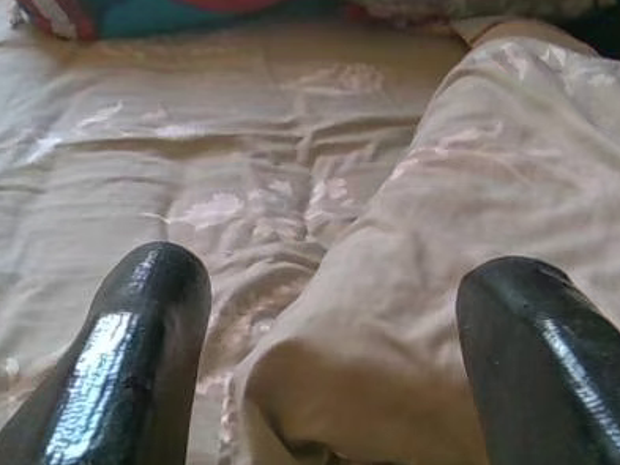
Pixel (398,65) has a depth from the camera of 89.2 cm.
Comparing pixel (115,197) with pixel (529,189), the object at greater depth is pixel (115,197).
Between pixel (382,68) and pixel (207,415), the one more in the foreground is pixel (207,415).
The range from the camera to pixel (526,327) is 8.2 cm.
The range from the camera to pixel (395,37) is 95.9 cm.
The distance of pixel (398,65) from pixel (382,68) is about 2.4 cm.
